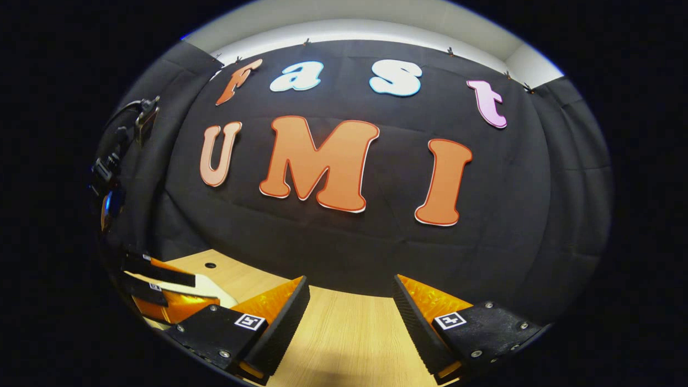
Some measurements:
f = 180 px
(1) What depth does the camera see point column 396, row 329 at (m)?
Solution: Estimated at 0.369m.
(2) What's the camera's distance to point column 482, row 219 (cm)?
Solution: Looks like 44.4cm.
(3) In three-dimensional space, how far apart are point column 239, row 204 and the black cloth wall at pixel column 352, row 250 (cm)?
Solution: Around 42.2cm.
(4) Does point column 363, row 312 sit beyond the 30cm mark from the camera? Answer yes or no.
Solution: Yes.
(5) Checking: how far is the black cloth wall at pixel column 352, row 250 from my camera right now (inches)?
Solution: Roughly 20.3in from the viewpoint.
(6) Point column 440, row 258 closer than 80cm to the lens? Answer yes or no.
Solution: Yes.
